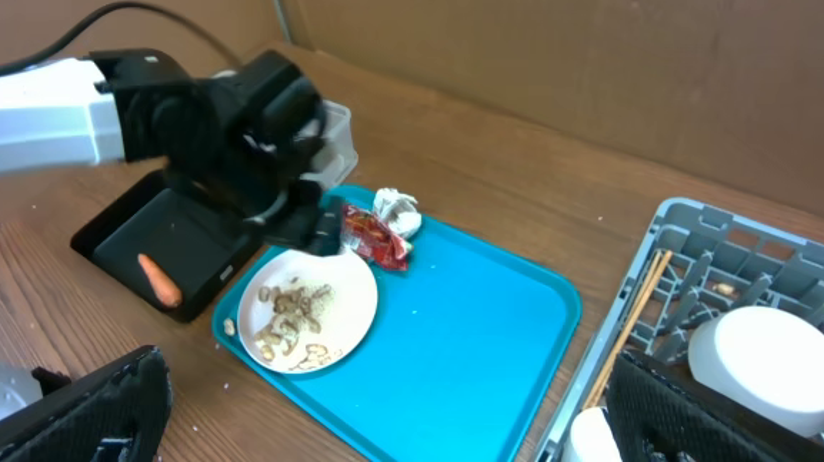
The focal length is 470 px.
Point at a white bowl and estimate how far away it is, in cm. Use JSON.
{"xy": [764, 357], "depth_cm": 41.4}
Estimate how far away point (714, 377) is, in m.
0.43
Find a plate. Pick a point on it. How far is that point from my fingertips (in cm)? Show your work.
Where the fingertips would meet: at (386, 373), depth ≈ 9.5 cm
Plate: at (297, 275), depth ≈ 65.1 cm
Ahead = object depth − fingertip depth = 65.1 − 9.5 = 55.6 cm
Right of the fingertips ≈ -12.5 cm
Down from the fingertips ≈ 6.7 cm
Distance = √(ahead² + right² + down²) = √(55.6² + (-12.5)² + 6.7²) = 57.4 cm
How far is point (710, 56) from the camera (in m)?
0.56
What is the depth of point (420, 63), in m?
0.89
